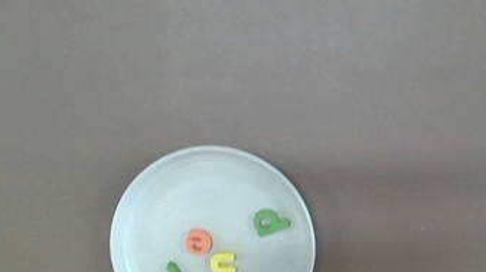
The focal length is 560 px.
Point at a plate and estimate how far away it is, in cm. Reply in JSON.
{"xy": [214, 230], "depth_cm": 55.5}
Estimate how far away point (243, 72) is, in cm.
53.5
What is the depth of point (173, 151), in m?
0.549
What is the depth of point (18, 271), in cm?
57.5
